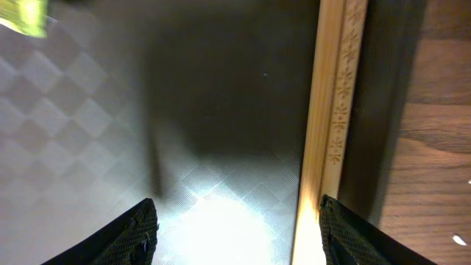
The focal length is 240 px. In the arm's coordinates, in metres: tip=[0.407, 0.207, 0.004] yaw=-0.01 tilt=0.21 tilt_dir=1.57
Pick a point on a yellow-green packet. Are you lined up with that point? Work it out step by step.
Yellow-green packet: pixel (23, 13)
Where the gripper would land: (233, 202)
Error right in the picture ≈ -0.074 m
Error up in the picture ≈ 0.075 m
Picture right, in the arm's axes = (cos(yaw), sin(yaw)) = (cos(-0.01), sin(-0.01)) = (1.000, -0.010)
Picture up, in the arm's axes = (-sin(yaw), cos(yaw)) = (0.010, 1.000)
Move = error right · picture right + error up · picture up = -0.074 · (1.000, -0.010) + 0.075 · (0.010, 1.000) = (-0.073, 0.076) m
New position = tip + move = (0.407, 0.207) + (-0.073, 0.076) = (0.334, 0.283) m
Distance to move = √((-0.073)² + 0.076²) = 0.105 m
Lined up (within 0.02 m)? 0.105 ≥ 0.02, so no
